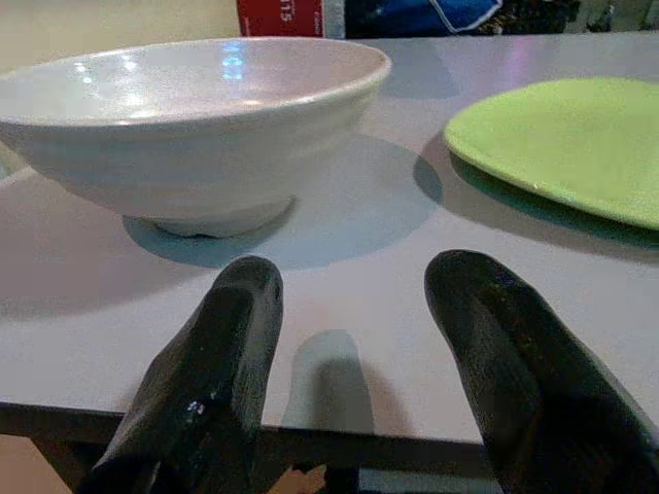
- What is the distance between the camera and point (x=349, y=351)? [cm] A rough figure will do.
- I'd estimate 13 centimetres.
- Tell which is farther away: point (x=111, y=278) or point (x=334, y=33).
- Point (x=334, y=33) is the more distant one.
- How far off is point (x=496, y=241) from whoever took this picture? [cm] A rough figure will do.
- It's about 18 centimetres away.
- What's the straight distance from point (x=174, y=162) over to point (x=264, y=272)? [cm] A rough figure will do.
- About 5 centimetres.
